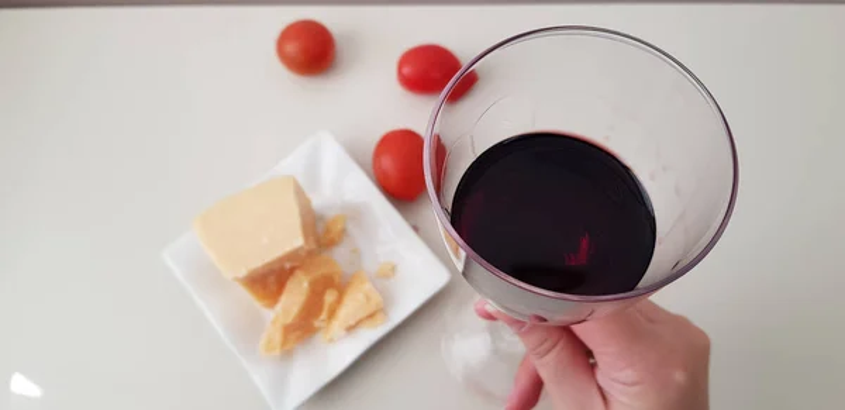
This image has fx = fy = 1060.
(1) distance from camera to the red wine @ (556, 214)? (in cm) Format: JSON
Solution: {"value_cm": 30.8}
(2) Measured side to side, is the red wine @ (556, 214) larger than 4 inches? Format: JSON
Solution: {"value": false}
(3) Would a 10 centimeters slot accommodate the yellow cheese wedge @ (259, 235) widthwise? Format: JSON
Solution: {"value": true}
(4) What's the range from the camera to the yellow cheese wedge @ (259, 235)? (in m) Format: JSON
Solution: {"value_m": 0.388}
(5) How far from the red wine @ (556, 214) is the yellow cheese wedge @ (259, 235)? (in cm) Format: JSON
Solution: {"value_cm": 12.7}
